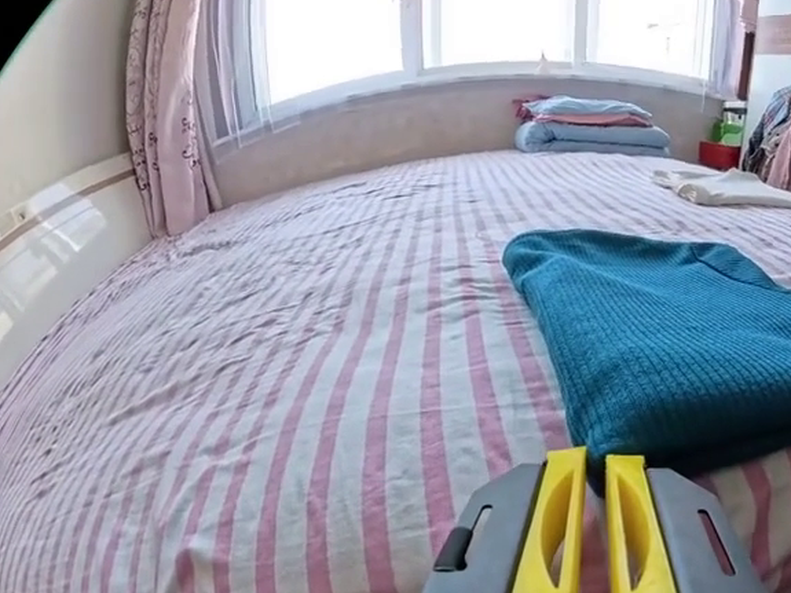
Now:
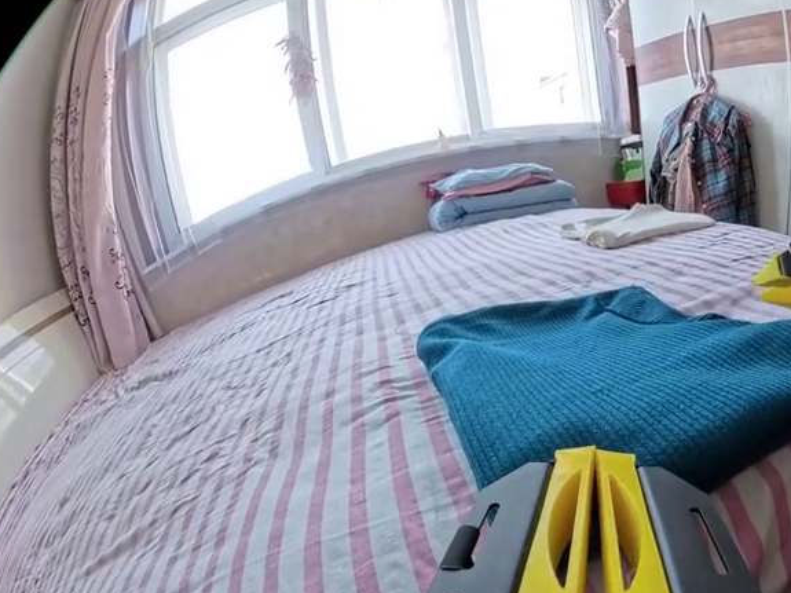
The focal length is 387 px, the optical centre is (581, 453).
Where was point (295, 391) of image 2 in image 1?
[365, 273]
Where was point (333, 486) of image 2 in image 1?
[403, 366]
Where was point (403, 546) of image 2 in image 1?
[477, 435]
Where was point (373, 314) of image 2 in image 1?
[453, 216]
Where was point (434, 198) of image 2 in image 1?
[524, 118]
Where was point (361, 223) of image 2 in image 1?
[445, 129]
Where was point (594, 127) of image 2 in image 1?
[700, 83]
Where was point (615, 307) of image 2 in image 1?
[710, 259]
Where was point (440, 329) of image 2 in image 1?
[532, 241]
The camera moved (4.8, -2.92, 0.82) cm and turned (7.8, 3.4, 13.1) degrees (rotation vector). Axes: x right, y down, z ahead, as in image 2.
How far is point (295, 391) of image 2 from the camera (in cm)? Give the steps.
In image 1: (365, 273)
Lens distortion: too large to triangulate
Estimated depth ≈ 61.3 cm
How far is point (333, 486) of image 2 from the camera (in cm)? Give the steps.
In image 1: (403, 366)
Lens distortion: too large to triangulate
Estimated depth ≈ 38.2 cm
